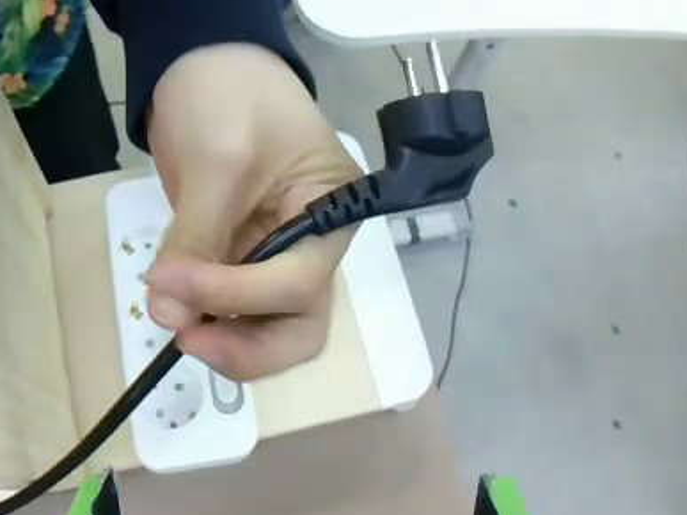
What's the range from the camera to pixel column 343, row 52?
172.5 centimeters
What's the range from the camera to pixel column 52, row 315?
35.8 centimeters
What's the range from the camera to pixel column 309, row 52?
169.7 centimeters
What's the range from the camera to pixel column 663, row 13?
72.5 centimeters
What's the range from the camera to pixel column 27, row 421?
24.5 centimeters
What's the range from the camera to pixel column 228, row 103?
21.9 centimeters
